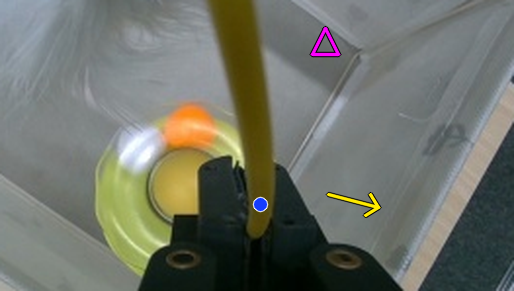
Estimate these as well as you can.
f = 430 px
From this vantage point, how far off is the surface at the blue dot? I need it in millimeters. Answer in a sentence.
I'd estimate 76 mm.
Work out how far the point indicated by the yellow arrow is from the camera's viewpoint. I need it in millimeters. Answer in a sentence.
The point indicated by the yellow arrow sits about 226 mm away.
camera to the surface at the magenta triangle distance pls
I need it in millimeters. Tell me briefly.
Roughly 390 mm from the viewpoint.
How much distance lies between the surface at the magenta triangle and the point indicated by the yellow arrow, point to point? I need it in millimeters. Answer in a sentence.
That's roughly 206 mm.
